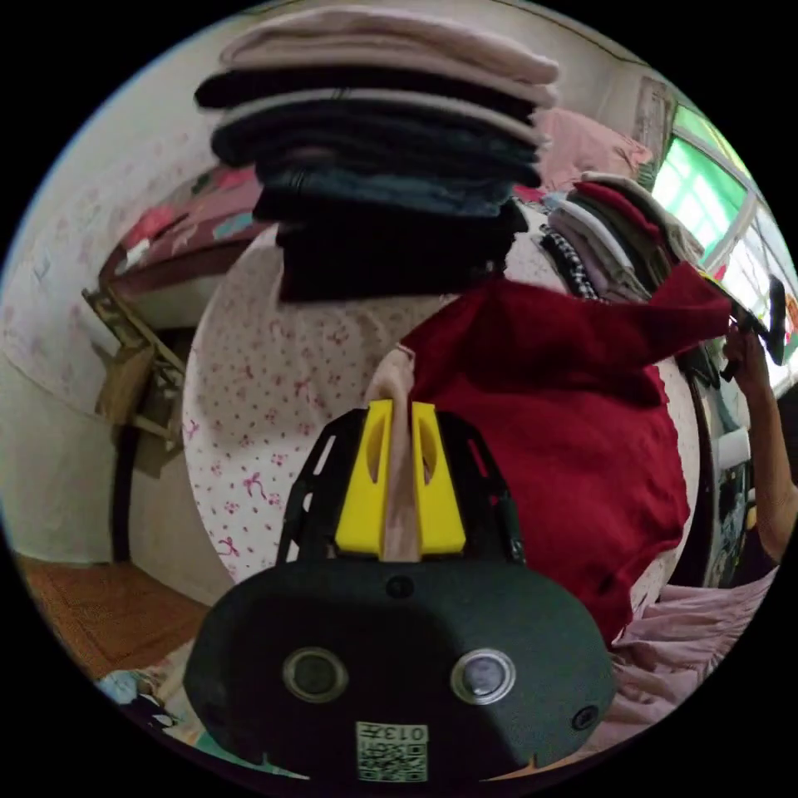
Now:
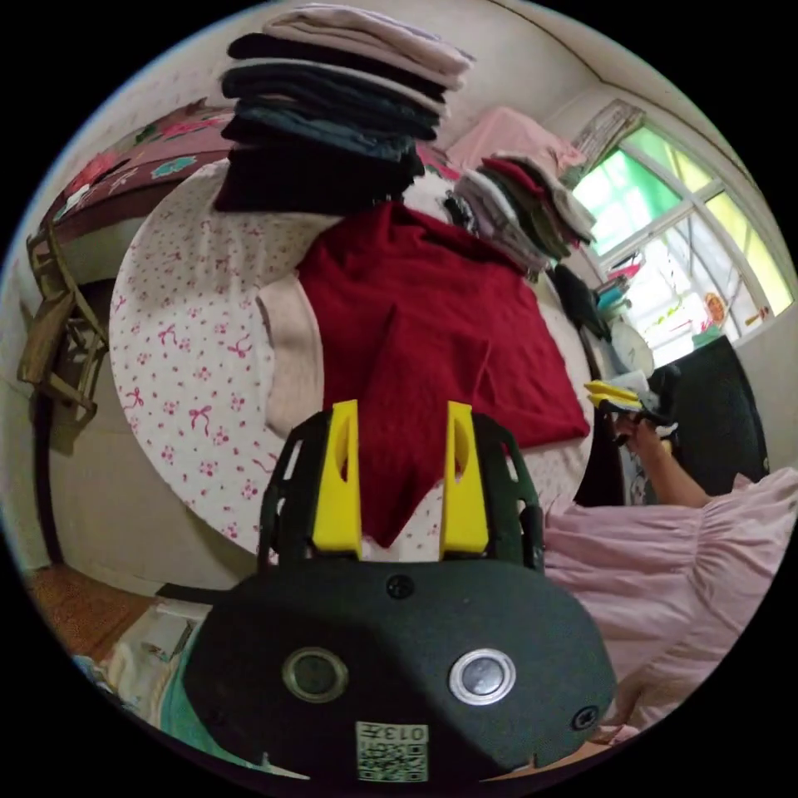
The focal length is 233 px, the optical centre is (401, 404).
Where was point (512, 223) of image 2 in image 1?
[628, 272]
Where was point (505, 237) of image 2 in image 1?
[620, 288]
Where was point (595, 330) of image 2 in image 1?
[704, 378]
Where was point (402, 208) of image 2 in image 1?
[510, 280]
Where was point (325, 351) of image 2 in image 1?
hidden
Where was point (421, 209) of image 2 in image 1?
[521, 258]
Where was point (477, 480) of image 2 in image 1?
moved
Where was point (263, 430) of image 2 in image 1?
hidden
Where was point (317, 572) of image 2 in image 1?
on the gripper
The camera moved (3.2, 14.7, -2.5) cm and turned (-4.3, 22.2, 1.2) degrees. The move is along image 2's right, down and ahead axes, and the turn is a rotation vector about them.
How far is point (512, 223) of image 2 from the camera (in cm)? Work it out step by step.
In image 1: (628, 272)
Lens distortion: too large to triangulate
Depth ≈ 41.6 cm
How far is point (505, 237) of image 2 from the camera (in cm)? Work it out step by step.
In image 1: (620, 288)
Lens distortion: too large to triangulate
Depth ≈ 46.3 cm
